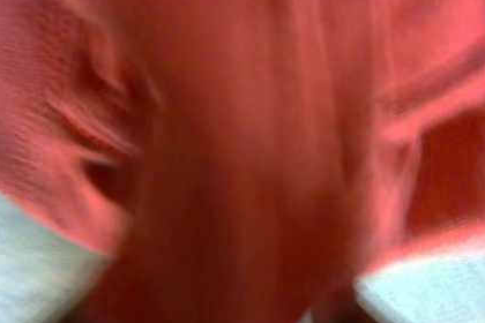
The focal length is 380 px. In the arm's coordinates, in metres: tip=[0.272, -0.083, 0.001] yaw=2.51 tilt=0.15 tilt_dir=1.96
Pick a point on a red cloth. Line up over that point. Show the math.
Red cloth: at (276, 109)
Spot straight below the gripper: (209, 232)
Offset right in the image ~ 0.014 m
Offset up in the image ~ 0.044 m
Image right, in the arm's axes = (cos(yaw), sin(yaw)) = (cos(2.51), sin(2.51)) = (-0.807, 0.590)
Image up, in the arm's axes = (-sin(yaw), cos(yaw)) = (-0.590, -0.807)
Move = offset right * image right + offset up * image up = 0.014 * (-0.807, 0.590) + 0.044 * (-0.590, -0.807) = (-0.037, -0.027) m
New position = tip + move = (0.272, -0.083) + (-0.037, -0.027) = (0.235, -0.110) m
Distance to move = sqrt((-0.037)**2 + (-0.027)**2) = 0.046 m
Lined up before moving (within 0.02 m)? 0.046 >= 0.02, so no
